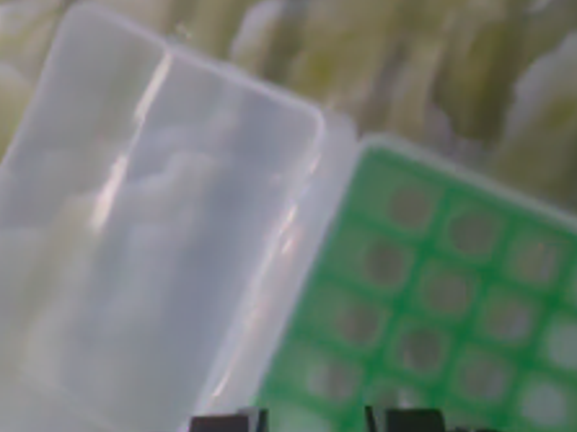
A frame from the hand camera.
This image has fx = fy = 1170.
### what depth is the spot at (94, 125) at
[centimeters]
The camera is 43.1 centimeters from the spot at (94, 125).

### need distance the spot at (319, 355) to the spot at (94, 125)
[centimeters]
About 16.6 centimeters.

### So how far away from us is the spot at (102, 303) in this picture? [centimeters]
Its depth is about 43.9 centimeters.

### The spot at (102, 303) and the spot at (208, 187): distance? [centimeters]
Somewhere around 5.8 centimeters.

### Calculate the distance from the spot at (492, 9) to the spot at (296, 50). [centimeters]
Approximately 7.3 centimeters.

